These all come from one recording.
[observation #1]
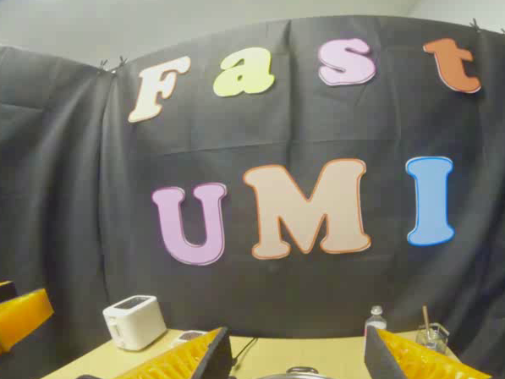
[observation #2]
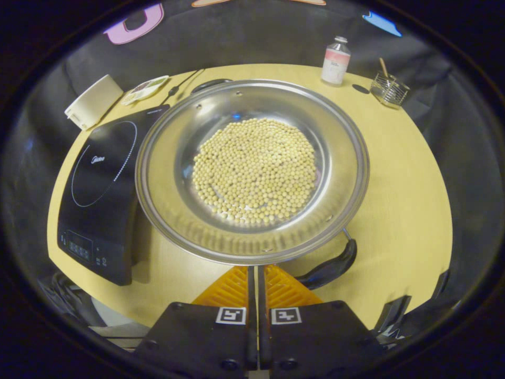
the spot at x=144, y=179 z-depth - 149 millimetres
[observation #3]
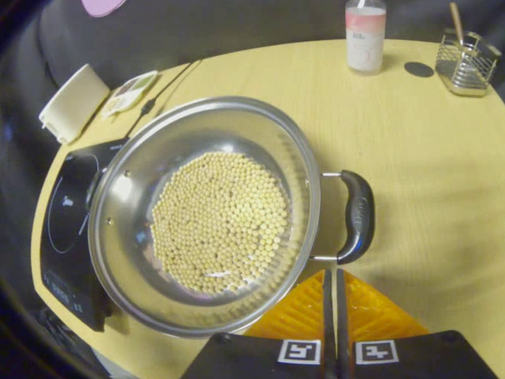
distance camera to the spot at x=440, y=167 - 201 millimetres
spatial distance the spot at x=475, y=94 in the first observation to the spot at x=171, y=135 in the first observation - 1125 millimetres
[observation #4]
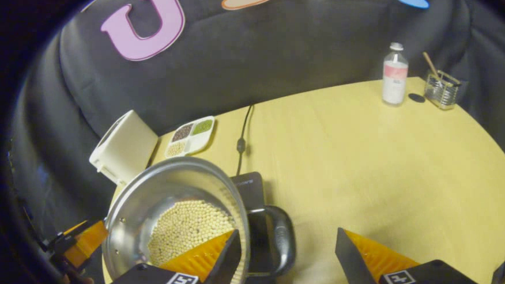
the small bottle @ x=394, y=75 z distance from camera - 313 millimetres
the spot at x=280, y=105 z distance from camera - 505 millimetres
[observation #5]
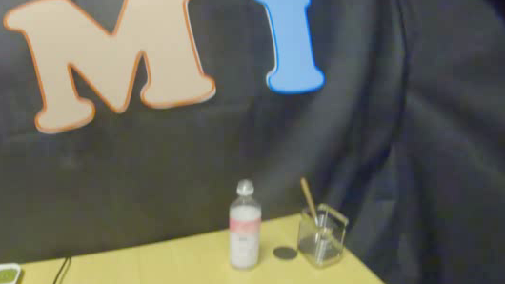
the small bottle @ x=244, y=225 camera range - 542 millimetres
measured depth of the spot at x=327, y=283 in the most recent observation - 532 millimetres
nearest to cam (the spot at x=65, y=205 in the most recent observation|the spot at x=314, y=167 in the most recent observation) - the spot at x=65, y=205 in the most recent observation
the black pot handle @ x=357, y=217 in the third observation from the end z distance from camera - 149 millimetres
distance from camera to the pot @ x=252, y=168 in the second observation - 198 millimetres
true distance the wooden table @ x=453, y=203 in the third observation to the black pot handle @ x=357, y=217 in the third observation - 134 millimetres
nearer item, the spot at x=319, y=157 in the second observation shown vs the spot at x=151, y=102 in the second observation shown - the spot at x=319, y=157 in the second observation shown
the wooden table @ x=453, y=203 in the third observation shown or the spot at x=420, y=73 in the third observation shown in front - the wooden table @ x=453, y=203 in the third observation shown
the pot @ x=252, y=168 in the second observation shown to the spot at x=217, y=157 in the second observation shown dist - 49 millimetres
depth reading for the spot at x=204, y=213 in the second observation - 176 millimetres
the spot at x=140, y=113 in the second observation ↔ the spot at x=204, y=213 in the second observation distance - 252 millimetres
